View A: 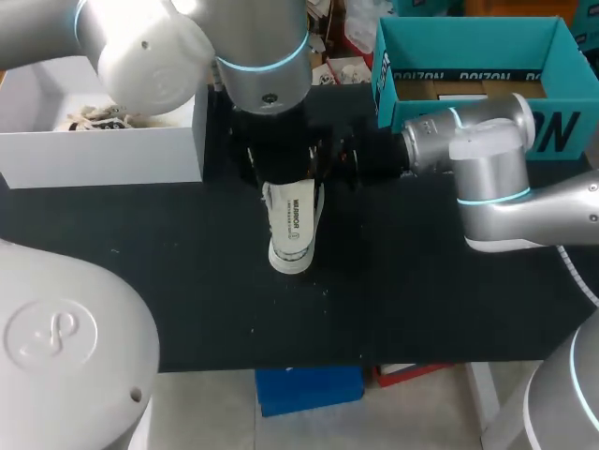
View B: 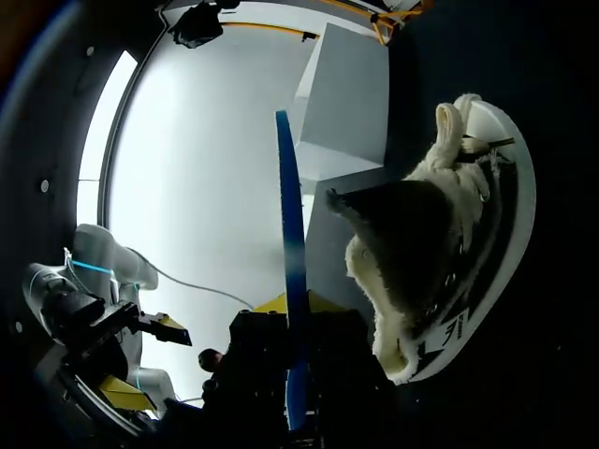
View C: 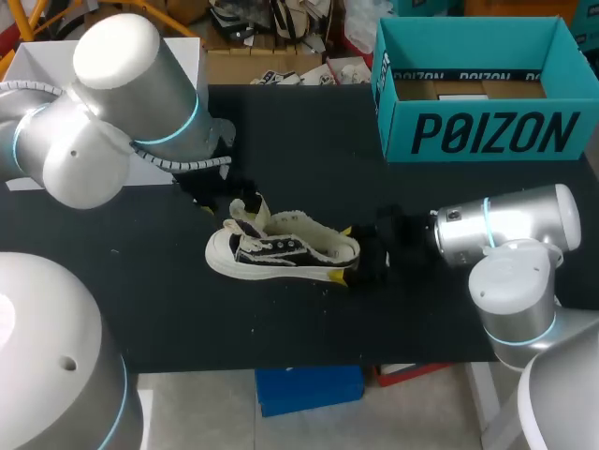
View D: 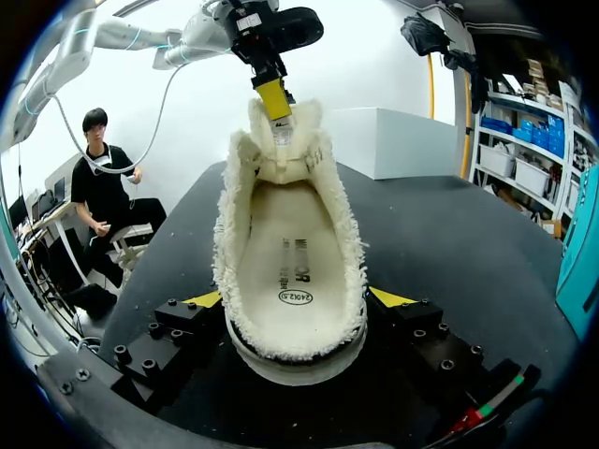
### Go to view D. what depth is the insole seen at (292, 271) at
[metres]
0.1

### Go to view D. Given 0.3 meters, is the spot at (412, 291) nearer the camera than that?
yes

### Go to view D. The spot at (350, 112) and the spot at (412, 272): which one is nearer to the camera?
spot at (412, 272)

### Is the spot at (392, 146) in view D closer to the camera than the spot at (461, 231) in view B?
no

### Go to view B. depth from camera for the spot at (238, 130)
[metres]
1.4

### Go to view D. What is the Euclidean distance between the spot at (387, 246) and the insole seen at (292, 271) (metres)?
0.1

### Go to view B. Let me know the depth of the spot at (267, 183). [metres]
1.5

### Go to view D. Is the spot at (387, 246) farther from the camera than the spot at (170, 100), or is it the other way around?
spot at (170, 100)

